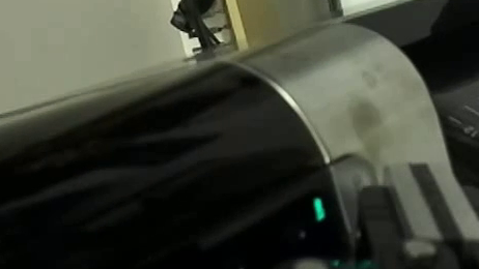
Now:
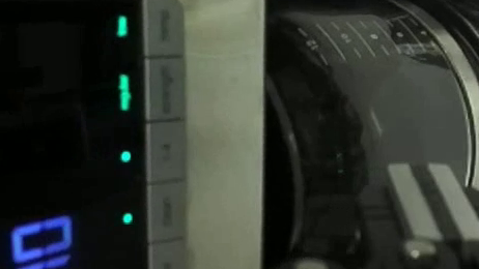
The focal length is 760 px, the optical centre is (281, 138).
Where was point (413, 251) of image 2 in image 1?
on the gripper
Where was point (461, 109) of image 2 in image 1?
out of view
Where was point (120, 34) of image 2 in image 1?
[320, 218]
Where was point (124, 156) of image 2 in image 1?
out of view
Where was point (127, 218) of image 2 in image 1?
out of view
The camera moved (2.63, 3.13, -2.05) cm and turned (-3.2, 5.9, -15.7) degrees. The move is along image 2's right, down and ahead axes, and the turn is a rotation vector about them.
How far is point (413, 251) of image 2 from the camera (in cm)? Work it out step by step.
Match in image 1: it moves with the camera, so can't triangulate
Estimated depth ≈ 12.9 cm
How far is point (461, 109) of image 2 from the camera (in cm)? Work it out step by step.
Match in image 1: out of view, so can't triangulate
Estimated depth ≈ 34.2 cm
